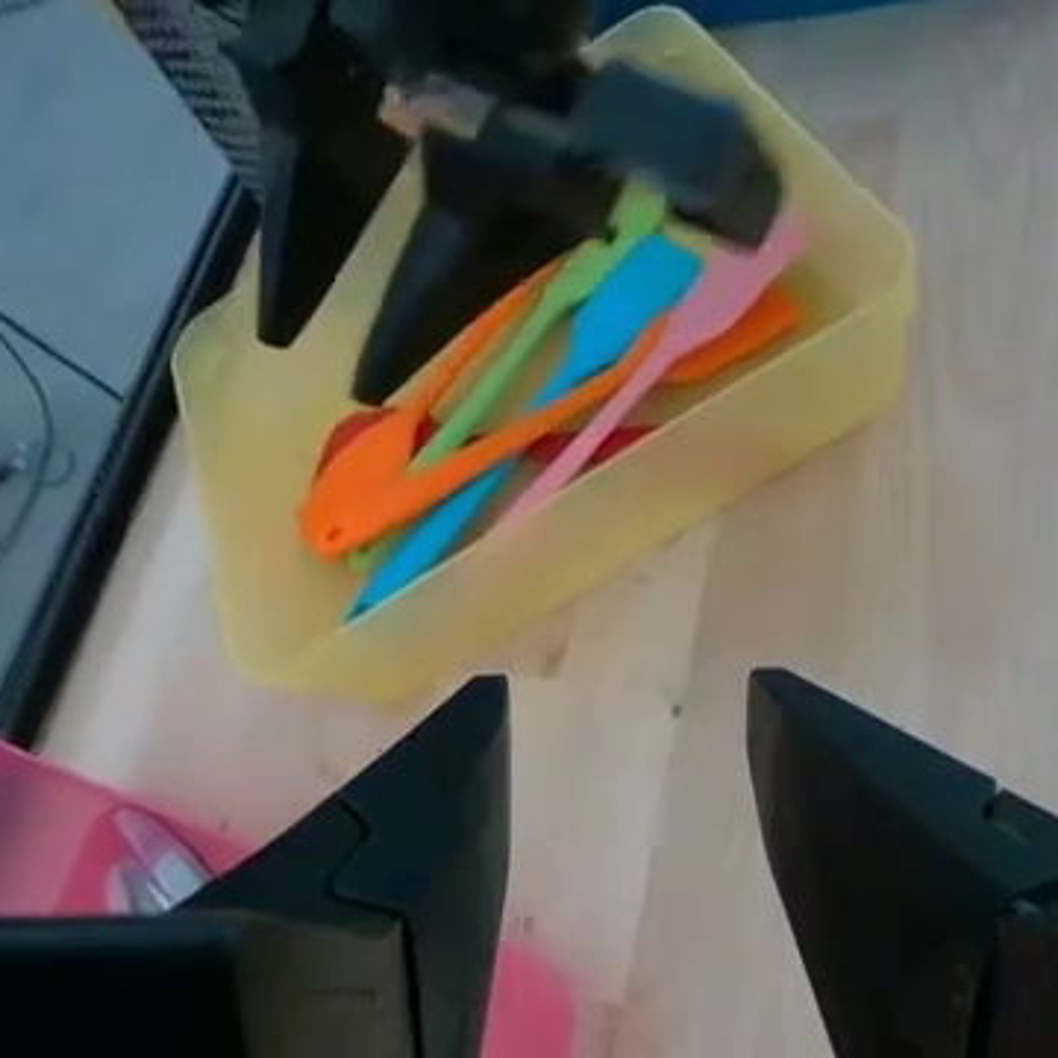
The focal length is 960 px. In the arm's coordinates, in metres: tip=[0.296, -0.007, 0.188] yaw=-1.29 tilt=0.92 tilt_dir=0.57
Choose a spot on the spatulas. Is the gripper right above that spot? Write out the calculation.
Spatulas: at (568, 365)
Going straight down, the gripper lands at: (817, 927)
Error right in the picture ~ -0.066 m
Error up in the picture ~ 0.216 m
Picture right, in the arm's axes = (cos(yaw), sin(yaw)) = (cos(-1.29), sin(-1.29)) = (0.277, -0.961)
Picture up, in the arm's axes = (-sin(yaw), cos(yaw)) = (0.961, 0.277)
Move = error right * picture right + error up * picture up = -0.066 * (0.277, -0.961) + 0.216 * (0.961, 0.277) = (0.189, 0.123) m
New position = tip + move = (0.296, -0.007) + (0.189, 0.123) = (0.485, 0.116) m
Length of the move = sqrt(0.189**2 + 0.123**2) = 0.225 m
Lined up (within 0.02 m)? 0.225 >= 0.02, so no
